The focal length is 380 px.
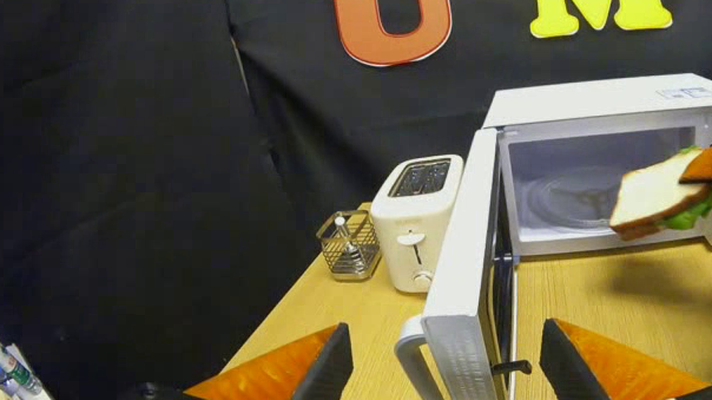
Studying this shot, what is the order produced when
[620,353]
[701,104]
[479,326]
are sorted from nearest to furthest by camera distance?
[620,353]
[479,326]
[701,104]

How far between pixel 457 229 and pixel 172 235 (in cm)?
69.9

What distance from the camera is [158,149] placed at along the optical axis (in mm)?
709

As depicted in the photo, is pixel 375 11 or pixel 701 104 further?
pixel 375 11

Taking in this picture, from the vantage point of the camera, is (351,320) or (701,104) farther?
(351,320)

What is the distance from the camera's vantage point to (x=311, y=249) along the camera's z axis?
1.010 m

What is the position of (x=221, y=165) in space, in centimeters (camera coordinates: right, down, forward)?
(-30.8, -7.9, 81.1)

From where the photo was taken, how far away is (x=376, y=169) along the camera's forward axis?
2.847 feet

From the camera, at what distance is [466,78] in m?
0.731

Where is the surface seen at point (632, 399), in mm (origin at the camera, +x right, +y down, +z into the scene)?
(69, 67, 69)

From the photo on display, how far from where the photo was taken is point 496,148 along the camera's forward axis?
1.197 feet

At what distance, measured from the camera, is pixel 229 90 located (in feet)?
2.620

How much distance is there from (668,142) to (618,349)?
50.6cm

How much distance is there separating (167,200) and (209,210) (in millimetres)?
103

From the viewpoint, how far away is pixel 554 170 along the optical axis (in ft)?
1.835

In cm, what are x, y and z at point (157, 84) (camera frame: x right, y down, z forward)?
(-43.4, -25.2, 68.2)

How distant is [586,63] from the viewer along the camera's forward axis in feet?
2.090

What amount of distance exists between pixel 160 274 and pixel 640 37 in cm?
118.8

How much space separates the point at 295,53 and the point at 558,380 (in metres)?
0.845

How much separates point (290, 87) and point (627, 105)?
68.9 centimetres

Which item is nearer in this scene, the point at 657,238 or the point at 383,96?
the point at 657,238

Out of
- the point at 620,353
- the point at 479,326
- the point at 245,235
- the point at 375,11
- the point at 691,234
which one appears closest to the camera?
the point at 620,353

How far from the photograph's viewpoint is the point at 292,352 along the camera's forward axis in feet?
0.426
